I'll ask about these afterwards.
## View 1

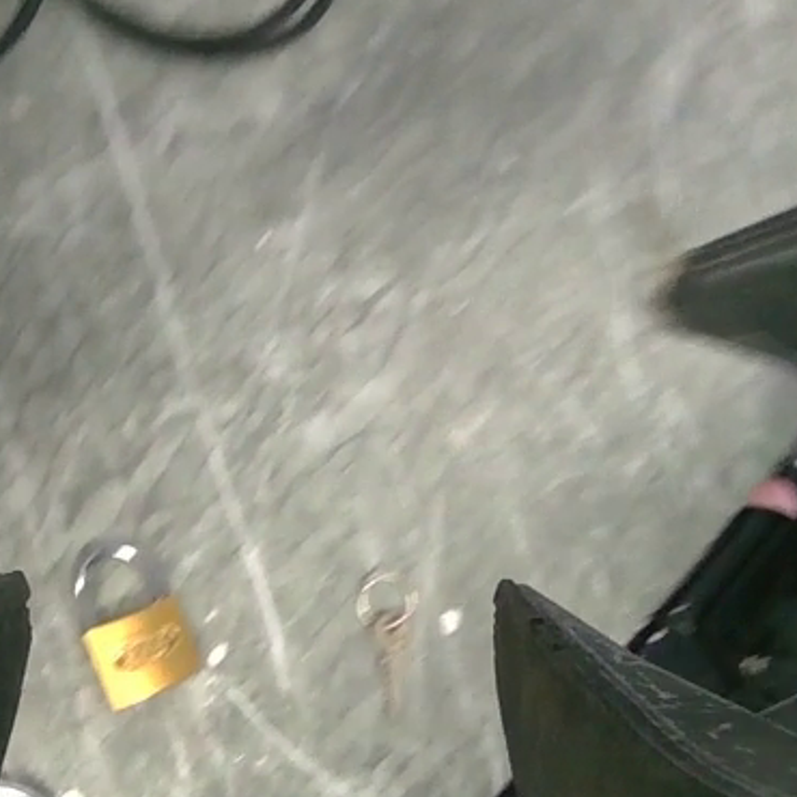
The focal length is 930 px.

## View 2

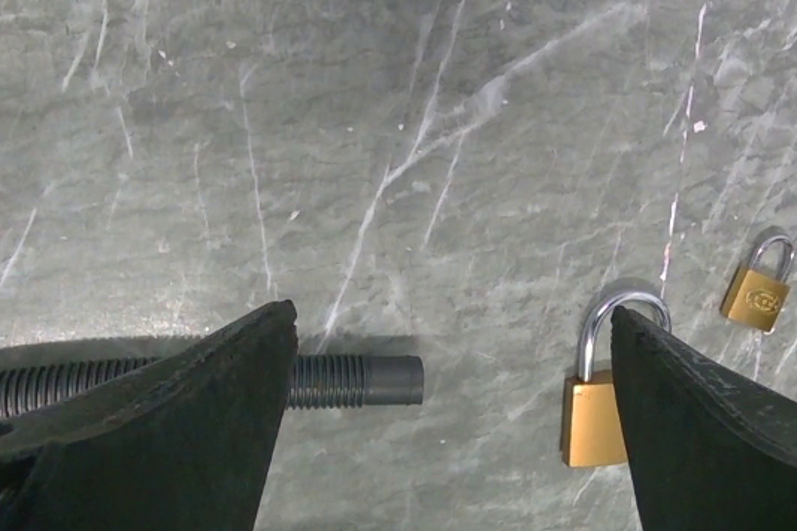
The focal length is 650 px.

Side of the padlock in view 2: right.
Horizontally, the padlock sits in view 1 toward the left.
